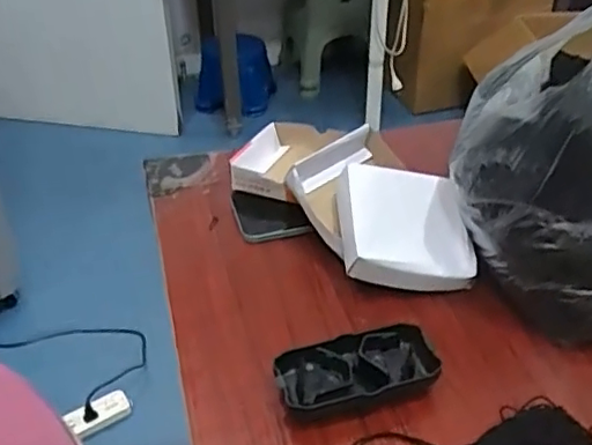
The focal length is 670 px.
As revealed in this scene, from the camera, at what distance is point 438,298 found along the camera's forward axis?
21.42 inches

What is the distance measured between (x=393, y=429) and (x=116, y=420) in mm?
991

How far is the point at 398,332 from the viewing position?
1.597 ft

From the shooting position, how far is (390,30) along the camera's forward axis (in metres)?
1.66

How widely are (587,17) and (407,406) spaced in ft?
1.03

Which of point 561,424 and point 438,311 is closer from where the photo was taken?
point 561,424

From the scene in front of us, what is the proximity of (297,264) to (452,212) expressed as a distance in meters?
0.14

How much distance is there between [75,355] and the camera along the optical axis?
4.890 feet

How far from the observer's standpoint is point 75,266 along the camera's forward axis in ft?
5.40

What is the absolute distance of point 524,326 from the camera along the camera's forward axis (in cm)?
51.6

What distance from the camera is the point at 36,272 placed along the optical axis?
5.382ft

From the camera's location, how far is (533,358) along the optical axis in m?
0.50

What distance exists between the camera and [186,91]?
256.9 centimetres

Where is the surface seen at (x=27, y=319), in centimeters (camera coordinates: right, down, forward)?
(-62.0, 22.4, 155.6)

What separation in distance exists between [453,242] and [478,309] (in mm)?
57

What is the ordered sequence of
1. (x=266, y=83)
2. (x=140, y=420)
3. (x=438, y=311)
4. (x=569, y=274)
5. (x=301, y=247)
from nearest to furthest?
(x=569, y=274) → (x=438, y=311) → (x=301, y=247) → (x=140, y=420) → (x=266, y=83)

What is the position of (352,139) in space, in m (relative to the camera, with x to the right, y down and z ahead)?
(0.051, -0.076, 0.615)

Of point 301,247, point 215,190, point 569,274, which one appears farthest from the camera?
point 215,190

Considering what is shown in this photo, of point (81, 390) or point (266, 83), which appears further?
point (266, 83)

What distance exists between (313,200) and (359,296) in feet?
0.32

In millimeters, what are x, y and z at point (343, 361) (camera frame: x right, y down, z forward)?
(33, 96, 467)

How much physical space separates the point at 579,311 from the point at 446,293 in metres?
0.10

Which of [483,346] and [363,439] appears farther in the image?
[483,346]
